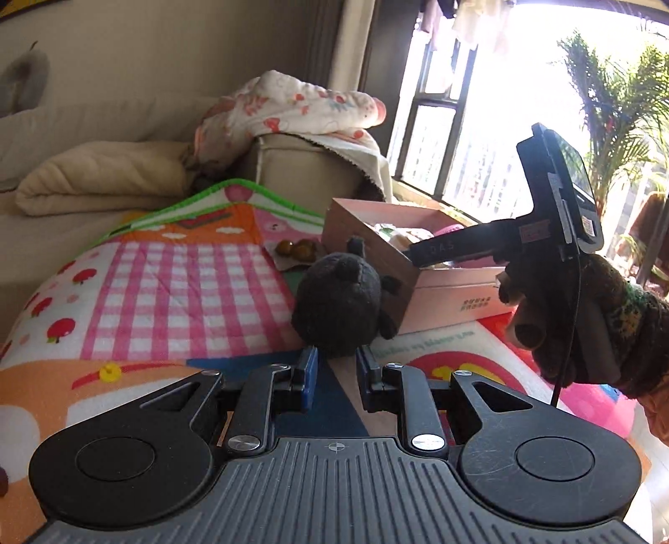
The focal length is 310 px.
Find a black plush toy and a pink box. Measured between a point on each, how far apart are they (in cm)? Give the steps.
Black plush toy: at (338, 314), depth ≈ 20.8 cm
Pink box: at (433, 299), depth ≈ 28.0 cm
Difference in the image plane ≈ 8.9 cm
Depth difference = 28.0 - 20.8 = 7.2 cm
Total distance = √(difference in the image plane² + depth difference²) = √(8.9² + 7.2²) = 11.4 cm
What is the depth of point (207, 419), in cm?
7.2
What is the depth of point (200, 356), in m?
0.211
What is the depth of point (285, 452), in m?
0.058
